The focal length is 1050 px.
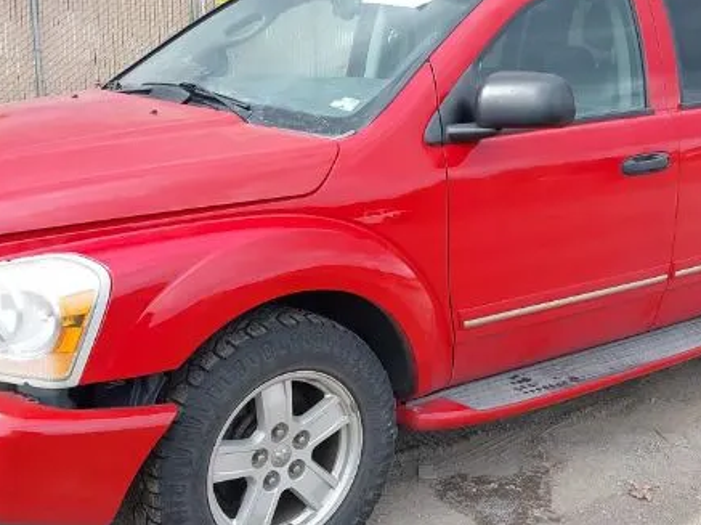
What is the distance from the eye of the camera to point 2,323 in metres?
2.59

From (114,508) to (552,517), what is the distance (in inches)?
60.2

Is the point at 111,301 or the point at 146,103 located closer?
the point at 111,301

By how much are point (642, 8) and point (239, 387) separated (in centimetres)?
222

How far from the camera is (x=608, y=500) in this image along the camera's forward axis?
369 cm

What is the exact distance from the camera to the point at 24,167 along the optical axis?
2796 mm

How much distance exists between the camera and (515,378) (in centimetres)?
371

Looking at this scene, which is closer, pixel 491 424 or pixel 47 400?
pixel 47 400

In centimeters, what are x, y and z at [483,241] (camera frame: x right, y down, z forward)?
(43, -7, 339)

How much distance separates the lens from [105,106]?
354 cm

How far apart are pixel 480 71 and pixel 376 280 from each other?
822 mm

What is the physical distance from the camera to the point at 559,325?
375 cm

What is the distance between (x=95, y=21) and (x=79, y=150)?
12911mm

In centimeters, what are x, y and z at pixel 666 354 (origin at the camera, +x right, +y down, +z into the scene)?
(124, 36, 407)

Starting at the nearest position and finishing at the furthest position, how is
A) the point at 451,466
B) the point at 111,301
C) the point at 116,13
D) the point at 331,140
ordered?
the point at 111,301, the point at 331,140, the point at 451,466, the point at 116,13

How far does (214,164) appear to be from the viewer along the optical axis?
2900 mm

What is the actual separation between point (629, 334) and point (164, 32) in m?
12.9

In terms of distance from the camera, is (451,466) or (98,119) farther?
(451,466)

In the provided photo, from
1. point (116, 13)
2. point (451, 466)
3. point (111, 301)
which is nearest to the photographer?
point (111, 301)

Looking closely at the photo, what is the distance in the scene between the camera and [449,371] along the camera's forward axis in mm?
3478

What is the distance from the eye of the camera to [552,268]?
3.61 meters

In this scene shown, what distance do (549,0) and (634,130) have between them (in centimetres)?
57

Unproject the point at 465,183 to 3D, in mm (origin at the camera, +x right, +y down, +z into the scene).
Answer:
(367, -250, 3308)
